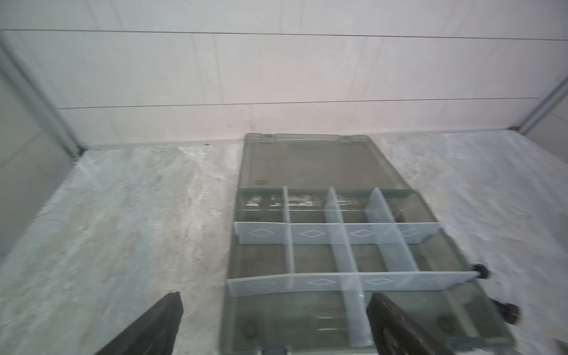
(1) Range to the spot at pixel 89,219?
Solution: 0.322 metres
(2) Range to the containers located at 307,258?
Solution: 0.294 metres
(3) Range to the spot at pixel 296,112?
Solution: 0.474 metres
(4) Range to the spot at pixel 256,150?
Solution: 0.453 metres
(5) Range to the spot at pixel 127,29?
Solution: 0.335 metres
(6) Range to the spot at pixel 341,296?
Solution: 0.262 metres
